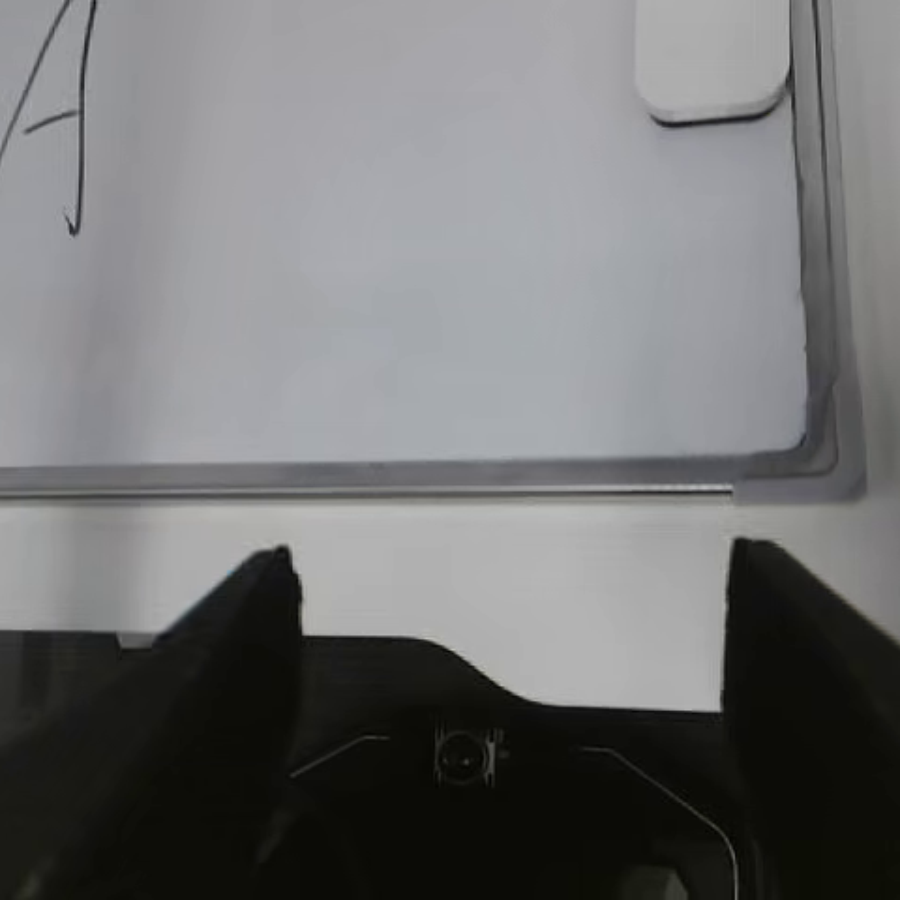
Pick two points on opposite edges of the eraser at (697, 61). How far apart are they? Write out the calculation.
Real span ≈ 6.3 cm
Edges: (634, 61), (788, 61)
Span in pixels = 788 - 634 = 154 px
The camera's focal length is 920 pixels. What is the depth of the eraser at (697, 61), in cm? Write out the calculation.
Distance from the camera = focal length · real span / span in pixels = 920 · 6.3 / 154 = 37.6 cm
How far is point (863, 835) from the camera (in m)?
0.081
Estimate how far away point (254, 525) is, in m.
0.407
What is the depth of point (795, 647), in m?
0.095
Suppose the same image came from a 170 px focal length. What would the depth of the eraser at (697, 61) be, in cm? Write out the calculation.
Distance from the camera = focal length · real span / span in pixels = 170 · 6.3 / 154 = 7.0 cm
